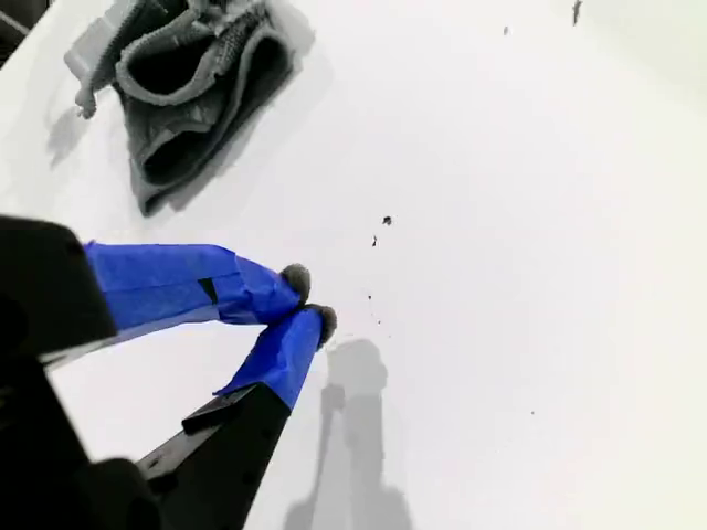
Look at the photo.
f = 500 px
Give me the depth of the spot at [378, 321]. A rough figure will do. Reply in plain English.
The spot at [378, 321] lies at roughly 7in from the camera.
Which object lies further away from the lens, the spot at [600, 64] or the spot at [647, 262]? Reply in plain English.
In this photo, of the spot at [600, 64] and the spot at [647, 262], the more distant one is the spot at [600, 64].
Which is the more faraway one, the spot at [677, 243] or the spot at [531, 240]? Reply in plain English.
Between the spot at [677, 243] and the spot at [531, 240], the one lying at greater depth is the spot at [531, 240].
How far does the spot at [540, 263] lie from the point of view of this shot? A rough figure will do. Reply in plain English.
The spot at [540, 263] is at a depth of 6in.
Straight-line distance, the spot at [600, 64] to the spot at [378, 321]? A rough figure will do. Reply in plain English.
The real-world distance between the spot at [600, 64] and the spot at [378, 321] is approximately 4in.
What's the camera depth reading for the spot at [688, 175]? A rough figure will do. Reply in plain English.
The estimated depth of the spot at [688, 175] from the camera is 5in.
